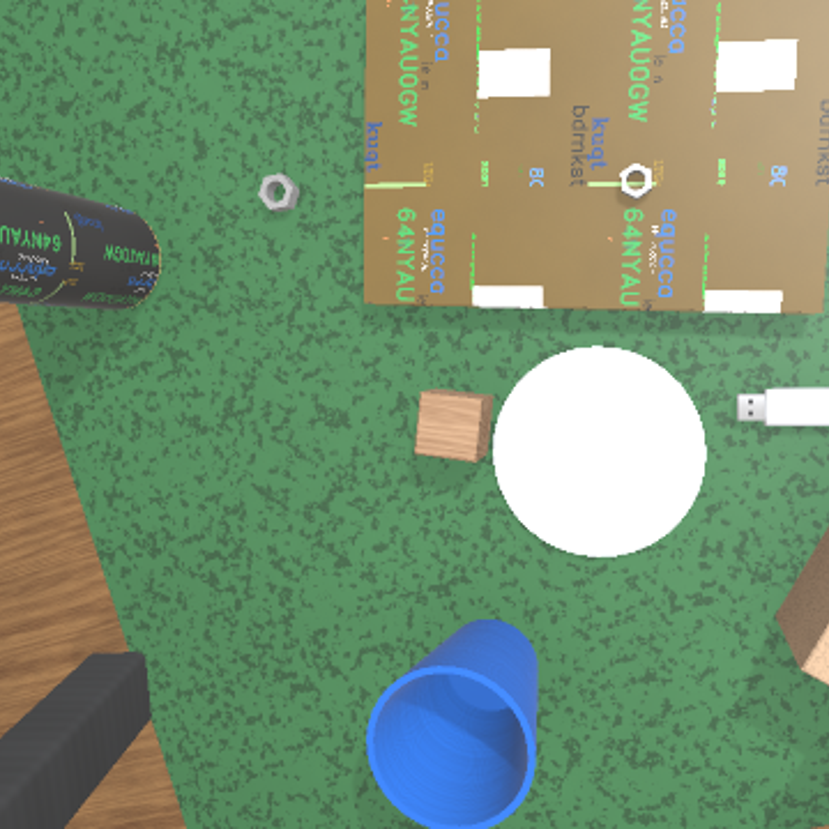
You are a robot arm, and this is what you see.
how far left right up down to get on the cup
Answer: 3 centimetres to the left, then 16 centimetres down
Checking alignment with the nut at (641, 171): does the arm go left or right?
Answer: right
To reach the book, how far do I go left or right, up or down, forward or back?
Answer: 2 centimetres to the right, then 11 centimetres up, then 26 centimetres forward
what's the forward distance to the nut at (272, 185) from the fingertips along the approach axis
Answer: approx. 30 centimetres
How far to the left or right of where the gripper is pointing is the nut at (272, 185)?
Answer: 12 centimetres to the left
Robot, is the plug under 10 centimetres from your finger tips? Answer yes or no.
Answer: no
